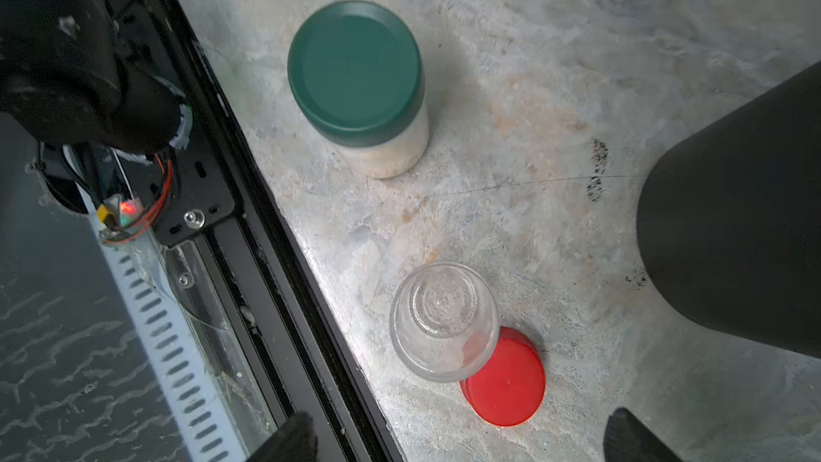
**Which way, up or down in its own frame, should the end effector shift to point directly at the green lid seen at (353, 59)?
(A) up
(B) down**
A

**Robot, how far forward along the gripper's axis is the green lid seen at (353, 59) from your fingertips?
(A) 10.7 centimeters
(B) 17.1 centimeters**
B

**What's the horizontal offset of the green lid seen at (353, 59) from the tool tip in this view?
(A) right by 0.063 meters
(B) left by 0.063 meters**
B

